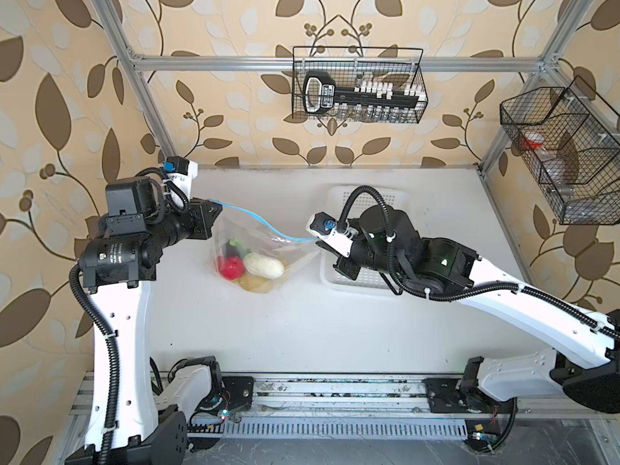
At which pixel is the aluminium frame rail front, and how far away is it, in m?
(277, 391), 0.762 m
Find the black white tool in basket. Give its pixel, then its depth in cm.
(320, 96), 85.7 cm
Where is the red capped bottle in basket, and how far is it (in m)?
(533, 140), 0.821 m
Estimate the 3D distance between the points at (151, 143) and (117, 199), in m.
0.75
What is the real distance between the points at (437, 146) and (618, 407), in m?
0.91
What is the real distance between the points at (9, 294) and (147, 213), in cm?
35.6
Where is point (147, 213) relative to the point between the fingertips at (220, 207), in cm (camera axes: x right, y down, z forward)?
-5.9, 0.5, -17.8
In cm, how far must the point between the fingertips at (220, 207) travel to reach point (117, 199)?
22.8
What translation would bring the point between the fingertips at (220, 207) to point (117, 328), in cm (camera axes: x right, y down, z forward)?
-4.7, 13.8, -27.3
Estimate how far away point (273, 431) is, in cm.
71.0
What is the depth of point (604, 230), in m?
0.77
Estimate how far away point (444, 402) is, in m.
0.74
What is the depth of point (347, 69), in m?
0.92
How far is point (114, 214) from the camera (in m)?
0.45
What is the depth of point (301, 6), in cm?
83.3
